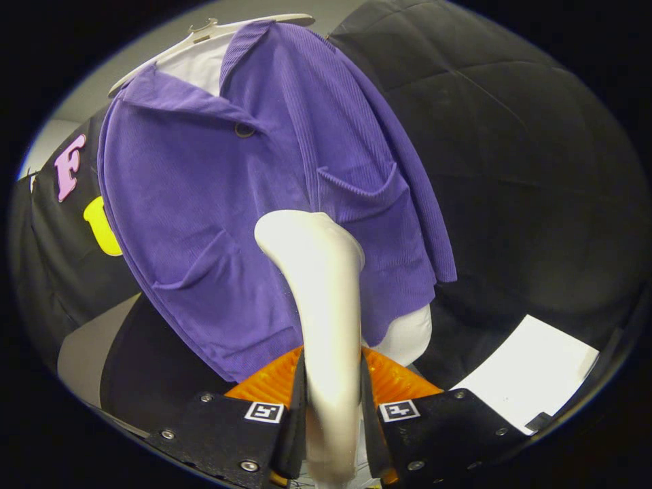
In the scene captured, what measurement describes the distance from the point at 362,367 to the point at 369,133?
0.781ft

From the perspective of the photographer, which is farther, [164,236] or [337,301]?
[164,236]

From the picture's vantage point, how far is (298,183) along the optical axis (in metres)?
0.21

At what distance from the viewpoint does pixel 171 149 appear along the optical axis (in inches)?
6.83

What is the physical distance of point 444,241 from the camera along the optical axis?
0.891 feet

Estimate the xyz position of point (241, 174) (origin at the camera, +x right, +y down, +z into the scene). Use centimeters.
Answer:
(-8.4, -8.1, 20.1)

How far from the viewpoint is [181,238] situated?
20.2 cm

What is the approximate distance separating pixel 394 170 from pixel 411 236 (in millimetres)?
91

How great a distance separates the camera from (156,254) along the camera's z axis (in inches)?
7.79

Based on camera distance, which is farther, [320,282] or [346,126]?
[346,126]

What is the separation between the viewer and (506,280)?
533 millimetres

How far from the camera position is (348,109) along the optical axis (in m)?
0.19

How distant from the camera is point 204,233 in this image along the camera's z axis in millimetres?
208

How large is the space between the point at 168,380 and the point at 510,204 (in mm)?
875

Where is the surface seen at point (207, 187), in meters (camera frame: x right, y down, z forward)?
(-0.121, -0.068, 0.199)

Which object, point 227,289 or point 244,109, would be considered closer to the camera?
point 244,109

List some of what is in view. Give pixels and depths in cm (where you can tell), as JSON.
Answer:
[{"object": "white hanger", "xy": [216, 30]}, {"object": "white shirt collar", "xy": [198, 64]}, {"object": "white garment steamer", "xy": [321, 299], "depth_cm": 11.4}, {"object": "white sheet", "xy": [528, 380]}, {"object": "pale panel", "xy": [86, 346]}, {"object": "purple corduroy jacket", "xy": [242, 197], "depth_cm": 20.8}]

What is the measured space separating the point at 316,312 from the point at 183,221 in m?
0.18
